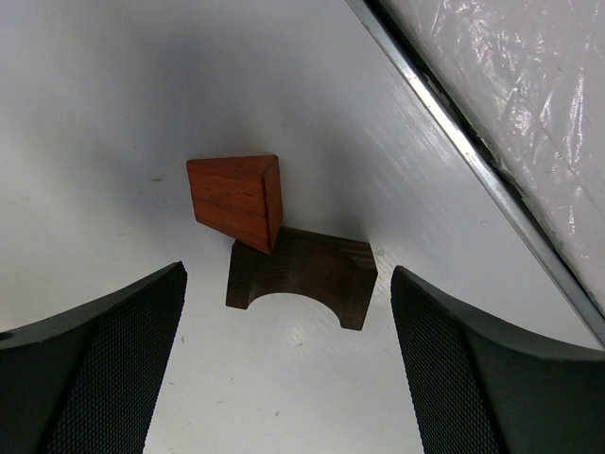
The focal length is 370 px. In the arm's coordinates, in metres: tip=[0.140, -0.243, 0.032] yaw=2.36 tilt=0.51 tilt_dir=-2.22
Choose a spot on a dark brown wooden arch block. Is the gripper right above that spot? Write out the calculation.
Dark brown wooden arch block: at (302, 276)
Going straight down, the gripper lands at: (290, 257)
Gap right in the picture ≈ 0.006 m
Gap up in the picture ≈ -0.010 m
Picture right, in the arm's axes = (cos(yaw), sin(yaw)) = (cos(2.36), sin(2.36)) = (-0.710, 0.704)
Picture up, in the arm's axes = (-sin(yaw), cos(yaw)) = (-0.704, -0.710)
Move = gap right · picture right + gap up · picture up = 0.006 · (-0.710, 0.704) + (-0.010) · (-0.704, -0.710) = (0.003, 0.011) m
Goal = tip + move = (0.140, -0.243) + (0.003, 0.011) = (0.143, -0.232) m
Length of the move = √(0.003² + 0.011²) = 0.011 m
Lined up (within 0.02 m)? 0.011 < 0.02, so yes
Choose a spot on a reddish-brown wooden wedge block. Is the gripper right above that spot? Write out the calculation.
Reddish-brown wooden wedge block: at (237, 200)
Going straight down, the gripper lands at: (290, 257)
Gap right in the picture ≈ -0.019 m
Gap up in the picture ≈ 0.029 m
Picture right, in the arm's axes = (cos(yaw), sin(yaw)) = (cos(2.36), sin(2.36)) = (-0.710, 0.704)
Picture up, in the arm's axes = (-sin(yaw), cos(yaw)) = (-0.704, -0.710)
Move = gap right · picture right + gap up · picture up = -0.019 · (-0.710, 0.704) + 0.029 · (-0.704, -0.710) = (-0.007, -0.034) m
Goal = tip + move = (0.140, -0.243) + (-0.007, -0.034) = (0.133, -0.277) m
Length of the move = √((-0.007)² + (-0.034)²) = 0.035 m
Lined up (within 0.02 m)? 0.035 ≥ 0.02, so no
